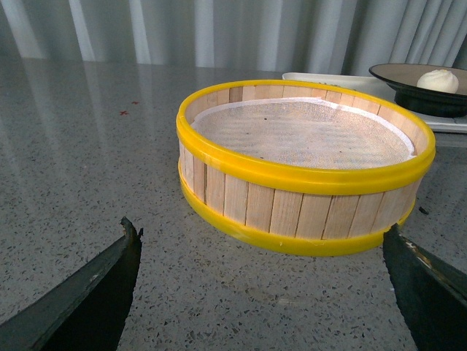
Robot, is the yellow-rimmed wooden steamer basket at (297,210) under 20 cm from your finger tips?
Answer:
Yes.
